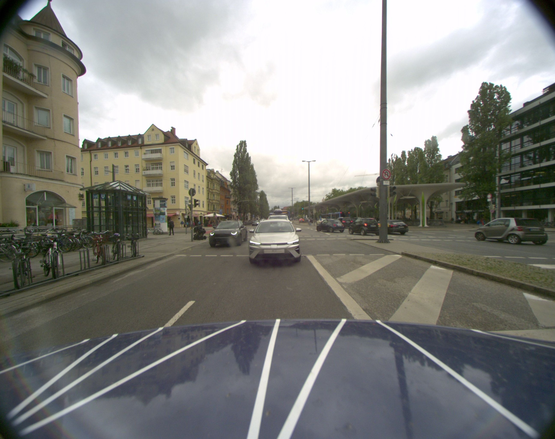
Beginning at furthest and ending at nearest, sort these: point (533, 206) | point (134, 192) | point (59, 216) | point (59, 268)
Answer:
1. point (533, 206)
2. point (59, 216)
3. point (134, 192)
4. point (59, 268)

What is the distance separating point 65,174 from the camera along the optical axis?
1824 cm

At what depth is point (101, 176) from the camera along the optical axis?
145 ft

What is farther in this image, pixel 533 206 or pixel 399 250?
pixel 533 206

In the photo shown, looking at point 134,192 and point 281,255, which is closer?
point 281,255

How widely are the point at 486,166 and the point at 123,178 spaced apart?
81.7m

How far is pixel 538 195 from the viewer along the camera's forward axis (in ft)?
124

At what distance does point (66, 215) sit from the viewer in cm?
1830

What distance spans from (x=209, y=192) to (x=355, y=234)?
49.8 m

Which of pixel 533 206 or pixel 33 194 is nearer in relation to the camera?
pixel 33 194

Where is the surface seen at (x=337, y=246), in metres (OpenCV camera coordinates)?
(3.30, 1.37, 10.84)

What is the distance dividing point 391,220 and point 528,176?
25492mm

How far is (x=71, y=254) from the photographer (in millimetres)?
9696

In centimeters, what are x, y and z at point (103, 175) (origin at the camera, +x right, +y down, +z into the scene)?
(-3965, -1056, 4413)

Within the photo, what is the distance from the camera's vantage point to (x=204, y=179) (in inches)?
2147

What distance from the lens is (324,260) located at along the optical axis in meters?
7.42

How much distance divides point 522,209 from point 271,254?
186 feet

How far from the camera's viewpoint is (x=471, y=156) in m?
40.1

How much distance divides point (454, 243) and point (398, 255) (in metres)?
7.44

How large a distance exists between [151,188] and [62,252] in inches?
1445

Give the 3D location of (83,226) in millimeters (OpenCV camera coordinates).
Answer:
(-14914, 347, 14894)

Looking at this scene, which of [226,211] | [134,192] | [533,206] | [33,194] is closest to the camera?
[134,192]

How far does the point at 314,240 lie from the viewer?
1399cm
